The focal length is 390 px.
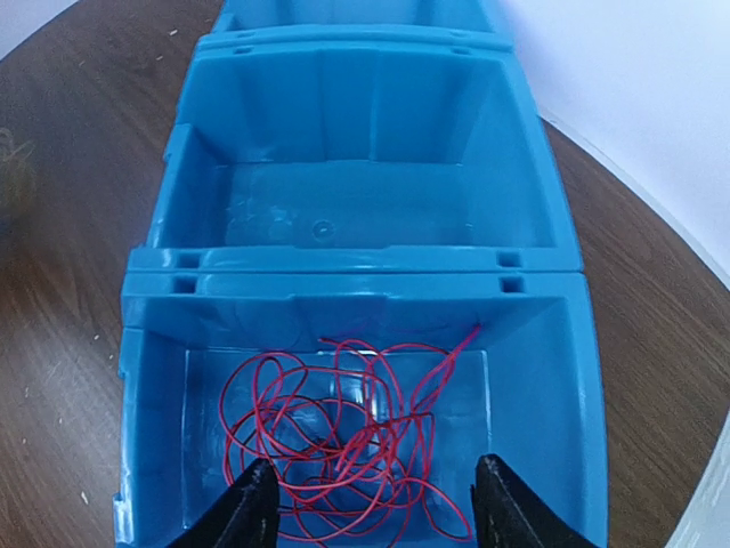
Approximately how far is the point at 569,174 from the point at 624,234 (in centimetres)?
7.5

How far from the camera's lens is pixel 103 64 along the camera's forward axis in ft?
1.194

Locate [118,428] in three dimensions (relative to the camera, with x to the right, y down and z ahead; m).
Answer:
(-0.180, 0.112, 0.219)

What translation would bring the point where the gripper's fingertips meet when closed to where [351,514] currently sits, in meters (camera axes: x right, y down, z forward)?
(-0.013, 0.095, 0.114)

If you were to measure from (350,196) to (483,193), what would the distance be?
99 mm

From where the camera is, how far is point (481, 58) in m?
0.207

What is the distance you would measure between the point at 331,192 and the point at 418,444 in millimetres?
191

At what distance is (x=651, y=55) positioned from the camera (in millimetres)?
235

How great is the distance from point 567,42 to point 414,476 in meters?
0.387

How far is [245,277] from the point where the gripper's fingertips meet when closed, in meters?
0.091

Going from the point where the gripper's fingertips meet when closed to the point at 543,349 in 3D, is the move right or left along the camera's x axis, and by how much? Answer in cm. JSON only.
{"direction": "right", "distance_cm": 8.0}

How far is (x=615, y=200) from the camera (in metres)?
0.308

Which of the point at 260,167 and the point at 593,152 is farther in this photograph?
the point at 593,152

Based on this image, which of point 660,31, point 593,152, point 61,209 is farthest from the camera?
point 593,152

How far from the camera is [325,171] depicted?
0.982ft

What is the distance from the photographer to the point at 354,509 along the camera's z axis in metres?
0.209

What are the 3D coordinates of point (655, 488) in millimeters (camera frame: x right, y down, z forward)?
(225, 170, 214)

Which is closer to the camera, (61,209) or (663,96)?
(663,96)

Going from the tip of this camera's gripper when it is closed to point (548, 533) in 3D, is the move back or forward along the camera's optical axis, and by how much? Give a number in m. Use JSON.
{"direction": "back", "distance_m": 0.037}

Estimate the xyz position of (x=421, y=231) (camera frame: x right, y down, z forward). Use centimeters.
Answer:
(3.7, -3.0, 28.2)

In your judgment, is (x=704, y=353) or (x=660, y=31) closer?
(x=660, y=31)

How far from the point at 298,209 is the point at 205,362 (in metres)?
0.130

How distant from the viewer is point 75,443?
21.1cm

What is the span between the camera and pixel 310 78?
0.730ft

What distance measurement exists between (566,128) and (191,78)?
357mm

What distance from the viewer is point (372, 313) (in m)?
0.167

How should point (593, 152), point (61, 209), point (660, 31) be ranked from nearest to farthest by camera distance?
point (660, 31), point (61, 209), point (593, 152)
